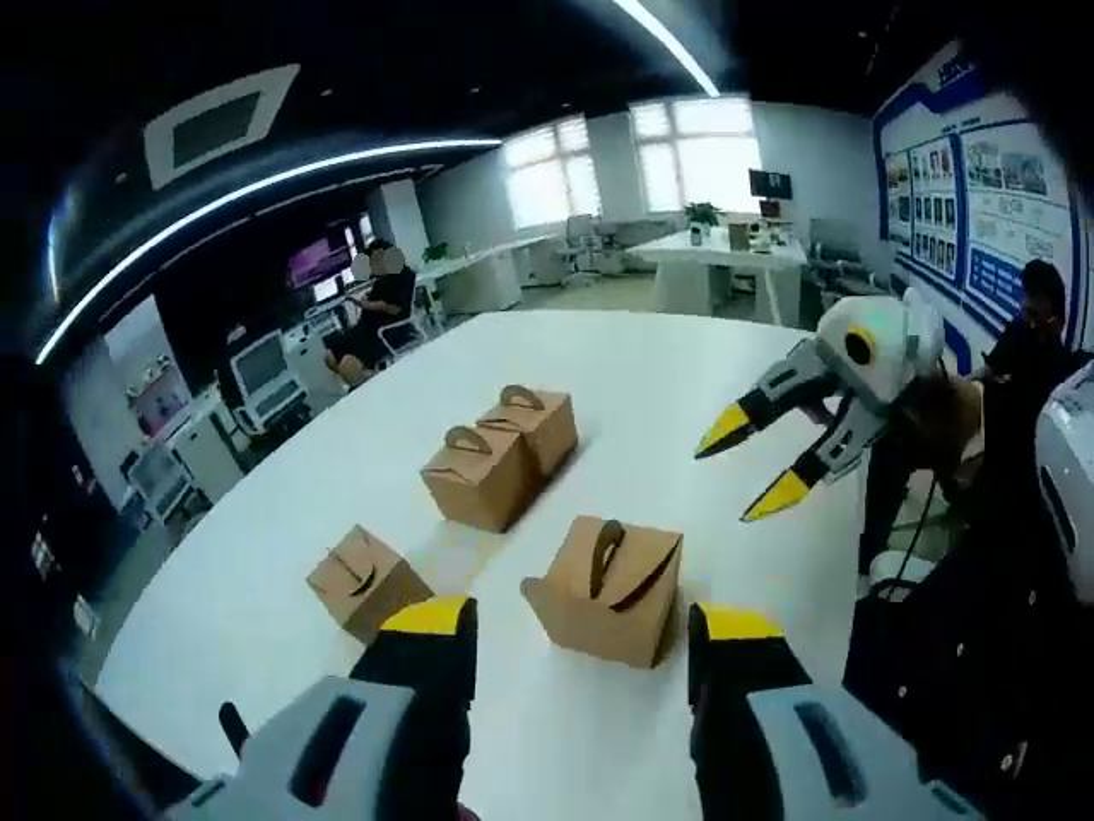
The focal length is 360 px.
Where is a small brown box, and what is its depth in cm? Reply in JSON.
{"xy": [484, 479], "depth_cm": 38.0}
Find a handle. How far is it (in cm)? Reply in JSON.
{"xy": [609, 537], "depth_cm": 26.3}
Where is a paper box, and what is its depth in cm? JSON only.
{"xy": [602, 602], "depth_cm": 22.8}
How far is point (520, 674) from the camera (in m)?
0.274
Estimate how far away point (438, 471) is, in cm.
40.1
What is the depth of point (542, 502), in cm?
45.4
